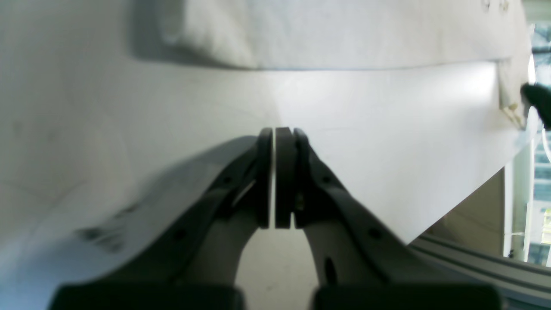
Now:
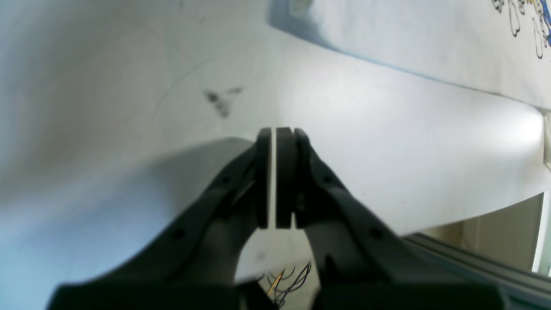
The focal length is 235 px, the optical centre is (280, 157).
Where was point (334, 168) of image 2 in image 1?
[282, 243]
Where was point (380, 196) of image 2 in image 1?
hidden
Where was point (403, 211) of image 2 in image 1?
hidden
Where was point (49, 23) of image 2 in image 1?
out of view
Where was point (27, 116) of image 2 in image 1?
out of view
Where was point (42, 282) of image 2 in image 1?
out of view
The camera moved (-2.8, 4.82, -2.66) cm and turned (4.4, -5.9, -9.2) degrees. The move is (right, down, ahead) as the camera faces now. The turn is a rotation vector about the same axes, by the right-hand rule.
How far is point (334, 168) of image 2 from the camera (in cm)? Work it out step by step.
Match in image 1: (282, 243)
Lens distortion: small
With the camera's turn undone = (282, 243) rotated by (-4.4, 5.9, 9.2) degrees = (291, 266)
Disparity in y = 266 − 168 = 98 px
Pixels from centre = 266 − 157 = 109 px
Depth = (focal length × move down − pixels from centre × move ahead) / disparity = (235 × 4.82 − 109 × (-2.66)) / 98 = (1132.7 − (-289.94)) / 98 = 1422.64 / 98 = 14.5 cm
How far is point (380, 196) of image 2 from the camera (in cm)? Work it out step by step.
Match in image 1: hidden, so can't triangulate
Depth by eye ≈ 16.7 cm
